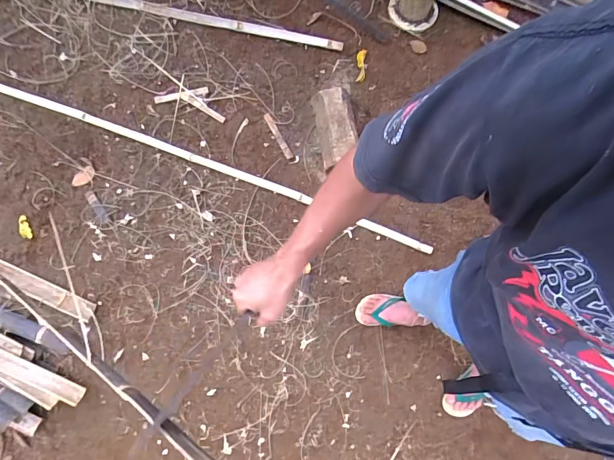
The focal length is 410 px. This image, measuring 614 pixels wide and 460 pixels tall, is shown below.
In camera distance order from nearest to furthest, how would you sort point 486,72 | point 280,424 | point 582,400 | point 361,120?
1. point 486,72
2. point 582,400
3. point 280,424
4. point 361,120

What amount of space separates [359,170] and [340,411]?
1.176 meters

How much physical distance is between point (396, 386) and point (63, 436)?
1.115 metres

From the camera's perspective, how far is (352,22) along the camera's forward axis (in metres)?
1.550

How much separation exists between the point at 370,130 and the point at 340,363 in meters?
1.134

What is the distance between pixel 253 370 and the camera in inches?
54.78

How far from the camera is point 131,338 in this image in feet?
4.623

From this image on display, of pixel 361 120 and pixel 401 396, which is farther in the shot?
pixel 361 120

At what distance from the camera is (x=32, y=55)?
1628 millimetres

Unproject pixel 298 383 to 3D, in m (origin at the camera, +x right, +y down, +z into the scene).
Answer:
(-0.028, 0.517, 1.384)

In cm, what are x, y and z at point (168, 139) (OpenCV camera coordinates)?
(-51.7, -33.9, 154.5)

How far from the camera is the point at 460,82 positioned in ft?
0.924

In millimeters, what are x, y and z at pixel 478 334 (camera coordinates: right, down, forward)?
(237, 145, 568)

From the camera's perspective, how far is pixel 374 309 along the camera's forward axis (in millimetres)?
1394

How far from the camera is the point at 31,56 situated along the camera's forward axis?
1.628 m

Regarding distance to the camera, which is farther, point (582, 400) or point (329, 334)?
point (329, 334)

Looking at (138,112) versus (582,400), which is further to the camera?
(138,112)

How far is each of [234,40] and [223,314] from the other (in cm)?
104.9

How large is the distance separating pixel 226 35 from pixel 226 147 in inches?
17.80

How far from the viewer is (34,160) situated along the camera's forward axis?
5.017 ft

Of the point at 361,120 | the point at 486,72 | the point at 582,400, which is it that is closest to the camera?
the point at 486,72

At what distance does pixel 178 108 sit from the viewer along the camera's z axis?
157.0 centimetres

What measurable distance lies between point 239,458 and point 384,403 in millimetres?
517
